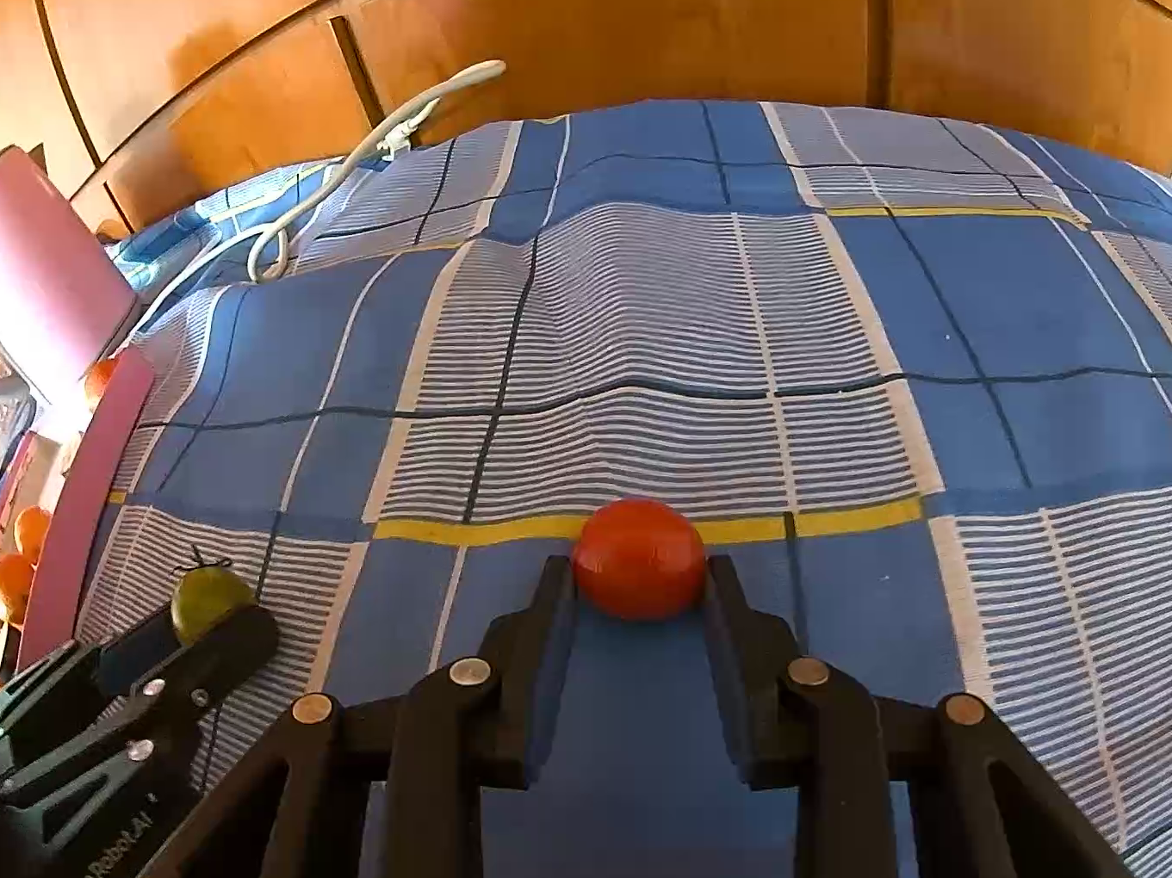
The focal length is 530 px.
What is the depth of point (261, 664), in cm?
11.5
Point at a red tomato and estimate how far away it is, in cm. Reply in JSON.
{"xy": [639, 559], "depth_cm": 10.9}
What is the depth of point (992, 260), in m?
0.186
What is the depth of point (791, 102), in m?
0.324
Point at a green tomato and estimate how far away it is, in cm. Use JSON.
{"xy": [205, 599], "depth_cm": 11.1}
